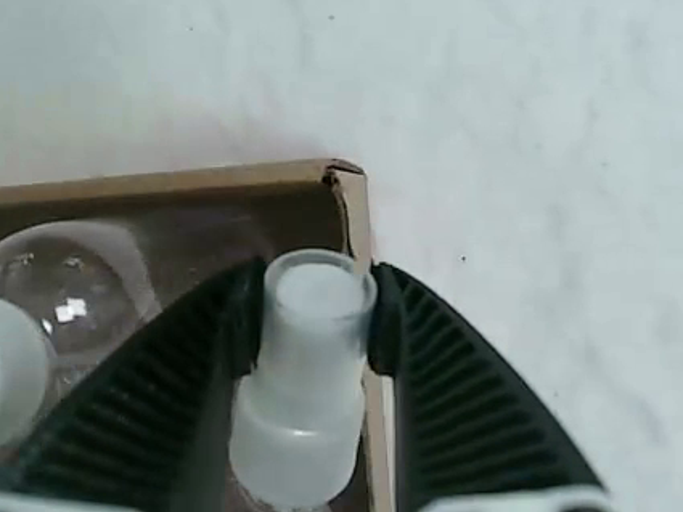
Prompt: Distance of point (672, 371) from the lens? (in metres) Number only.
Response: 0.193

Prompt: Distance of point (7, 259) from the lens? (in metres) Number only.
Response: 0.166

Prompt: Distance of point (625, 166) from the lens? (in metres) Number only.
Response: 0.193

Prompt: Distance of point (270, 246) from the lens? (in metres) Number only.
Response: 0.202

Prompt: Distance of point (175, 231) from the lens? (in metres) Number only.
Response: 0.203

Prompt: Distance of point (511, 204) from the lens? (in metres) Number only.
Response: 0.198

